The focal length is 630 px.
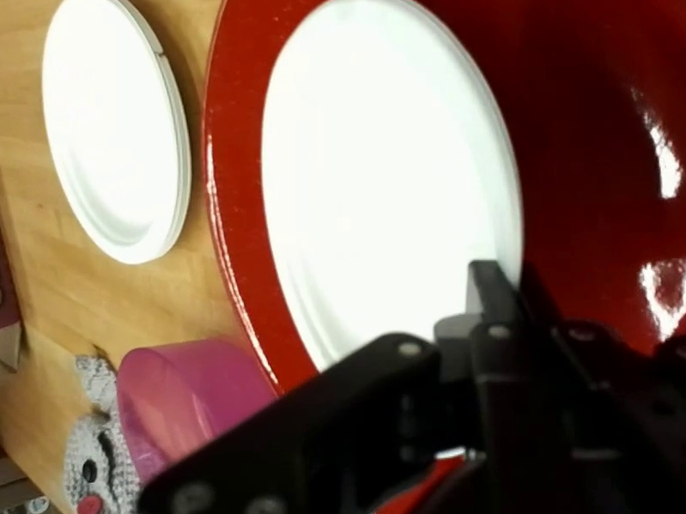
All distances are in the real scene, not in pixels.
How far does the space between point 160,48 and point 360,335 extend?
176 millimetres

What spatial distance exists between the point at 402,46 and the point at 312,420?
0.390 feet

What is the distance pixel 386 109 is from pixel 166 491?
14.8 cm

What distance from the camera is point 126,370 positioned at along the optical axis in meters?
0.358

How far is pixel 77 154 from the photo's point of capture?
410 mm

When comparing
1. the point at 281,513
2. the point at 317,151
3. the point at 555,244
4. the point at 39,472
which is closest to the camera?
the point at 281,513

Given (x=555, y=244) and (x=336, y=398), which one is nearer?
(x=336, y=398)

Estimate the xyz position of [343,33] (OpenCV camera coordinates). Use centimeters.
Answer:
(0.0, -7.1, 19.7)

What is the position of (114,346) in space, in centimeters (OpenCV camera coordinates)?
(-16.8, 6.6, 48.4)

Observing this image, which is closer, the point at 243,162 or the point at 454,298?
the point at 454,298

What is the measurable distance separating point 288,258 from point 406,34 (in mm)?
115

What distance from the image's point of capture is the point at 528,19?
0.586 ft

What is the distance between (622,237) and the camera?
0.175 m

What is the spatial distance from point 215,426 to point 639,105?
0.741 ft

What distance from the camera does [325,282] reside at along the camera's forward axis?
0.254 meters

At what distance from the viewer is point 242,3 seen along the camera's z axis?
0.242 m

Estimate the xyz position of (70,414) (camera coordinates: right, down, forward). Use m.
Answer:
(-0.246, 0.143, 0.600)

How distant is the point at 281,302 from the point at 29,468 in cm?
61.1

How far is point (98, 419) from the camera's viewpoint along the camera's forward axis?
501 millimetres

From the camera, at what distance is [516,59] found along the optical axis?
0.185m

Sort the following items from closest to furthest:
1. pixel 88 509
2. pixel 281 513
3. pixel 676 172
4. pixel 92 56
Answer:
pixel 281 513
pixel 676 172
pixel 92 56
pixel 88 509

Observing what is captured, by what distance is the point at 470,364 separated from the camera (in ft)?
0.383

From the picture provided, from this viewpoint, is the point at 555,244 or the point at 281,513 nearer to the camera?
the point at 281,513
